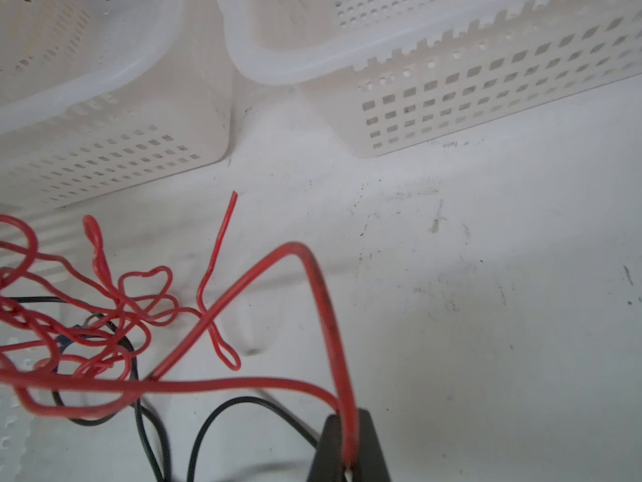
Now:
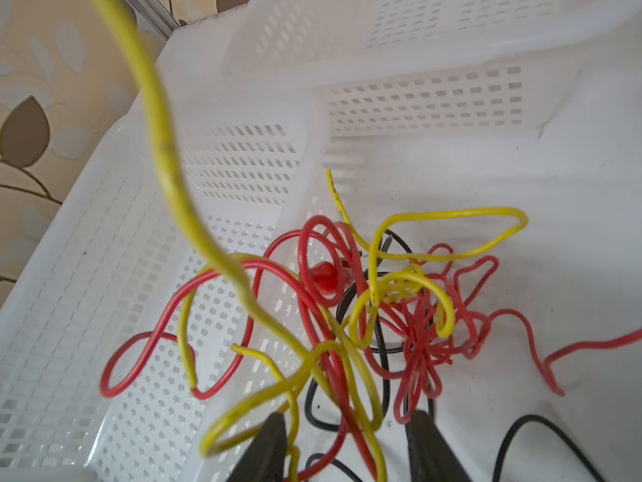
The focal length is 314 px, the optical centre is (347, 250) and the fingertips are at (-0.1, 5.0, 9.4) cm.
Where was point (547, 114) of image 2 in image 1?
[223, 145]
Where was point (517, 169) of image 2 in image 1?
[215, 195]
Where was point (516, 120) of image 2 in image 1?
[192, 155]
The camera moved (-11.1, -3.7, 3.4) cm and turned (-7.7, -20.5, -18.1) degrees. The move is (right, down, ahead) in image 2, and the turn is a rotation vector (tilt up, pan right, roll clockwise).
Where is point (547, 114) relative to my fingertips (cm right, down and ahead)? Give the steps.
In image 1: (223, 145)
Lens distortion: small
Without the rotation = (223, 145) rotated by (7.7, 20.5, 18.1) degrees = (381, 86)
Parallax in x = 381 − 547 = -166 px
Pixels from centre = 381 − 347 = 34 px
Depth = (focal length × move right − pixels from centre × move ahead) / parallax = (314 × (-11.1) − 34 × 3.4) / (-166) = (-3485.4 − 115.6) / (-166) = -3601 / (-166) = 21.7 cm
Right of the camera ≈ 13.8 cm
Down from the camera ≈ -8.8 cm
From the fingertips = (right, down, depth) − fingertips = (13.8, -8.8, 21.7) − (-0.1, 5.0, 9.4) = (13.9, -13.8, 12.3) cm
Between the fingers? no
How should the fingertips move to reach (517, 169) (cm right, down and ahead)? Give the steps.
In image 1: (215, 195)
Lens distortion: small
Without the rotation = (215, 195) rotated by (7.7, 20.5, 18.1) degrees = (359, 136)
Parallax in x = 359 − 517 = -158 px
Pixels from centre = 359 − 347 = 12 px
Depth = (focal length × move right − pixels from centre × move ahead) / parallax = (314 × (-11.1) − 12 × 3.4) / (-158) = (-3485.4 − 40.8) / (-158) = -3526.2 / (-158) = 22.3 cm
Right of the camera ≈ 12.1 cm
Down from the camera ≈ -5.4 cm
From the fingertips = (right, down, depth) − fingertips = (12.1, -5.4, 22.3) − (-0.1, 5.0, 9.4) = (12.2, -10.4, 12.9) cm
Between the fingers? no
